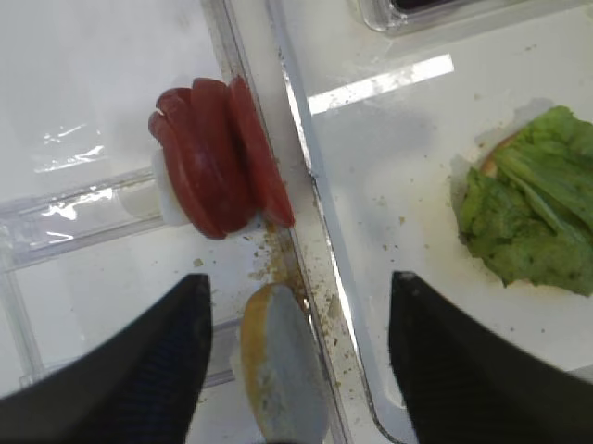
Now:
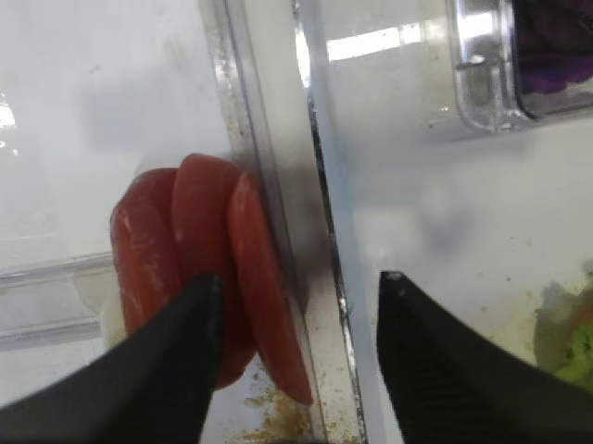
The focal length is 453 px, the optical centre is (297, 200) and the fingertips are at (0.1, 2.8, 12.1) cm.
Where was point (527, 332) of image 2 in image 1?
[445, 193]
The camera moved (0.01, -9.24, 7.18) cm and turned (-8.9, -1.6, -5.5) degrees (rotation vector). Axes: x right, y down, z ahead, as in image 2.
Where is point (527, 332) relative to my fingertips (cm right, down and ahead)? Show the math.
In image 1: (445, 193)
Lens distortion: small
With the camera's turn undone = (445, 193) rotated by (8.9, 1.6, 5.5) degrees = (464, 137)
Parallax in y = 137 - 332 = -195 px
Pixels from centre = 137 - 200 = -63 px
Depth = (focal length * move down - pixels from centre * move ahead) / parallax = (453 * (-9.24) - (-63) * 7.18) / (-195) = (-4185.72 - (-452.34)) / (-195) = -3733.38 / (-195) = 19.1 cm
Right of the camera = (x - centre x) * depth / focal length = (527 - 297) * 19.1 / 453 = 9.7 cm
Down from the camera = (y - centre y) * depth / focal length = (332 - 200) * 19.1 / 453 = 5.6 cm
From the fingertips = (right, down, depth) - fingertips = (9.7, 5.6, 19.1) - (0.1, 2.8, 12.1) = (9.6, 2.8, 7.0) cm
Would closing now pinch that exact spot? no
